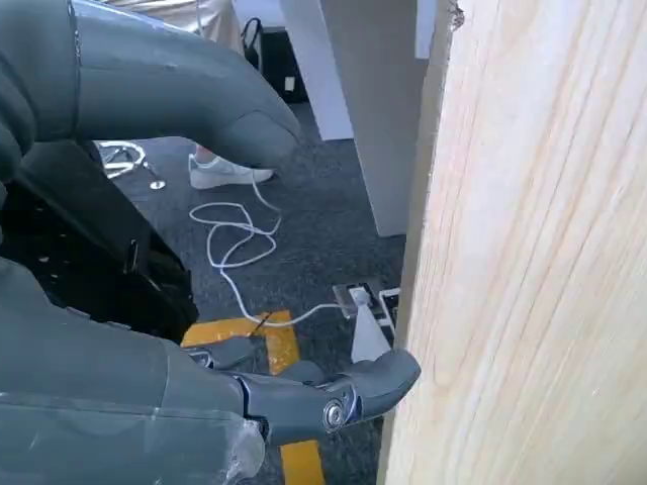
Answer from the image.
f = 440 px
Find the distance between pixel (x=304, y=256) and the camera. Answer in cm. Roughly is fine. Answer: 123 cm or so.
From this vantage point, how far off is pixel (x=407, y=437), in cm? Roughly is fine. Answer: 30 cm from the camera.
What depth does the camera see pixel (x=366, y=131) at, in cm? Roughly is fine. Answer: The depth is 111 cm.
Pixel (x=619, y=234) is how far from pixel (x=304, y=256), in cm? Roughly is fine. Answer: About 103 cm.
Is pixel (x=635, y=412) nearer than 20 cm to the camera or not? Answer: No.
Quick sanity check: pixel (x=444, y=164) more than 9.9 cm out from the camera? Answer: Yes.
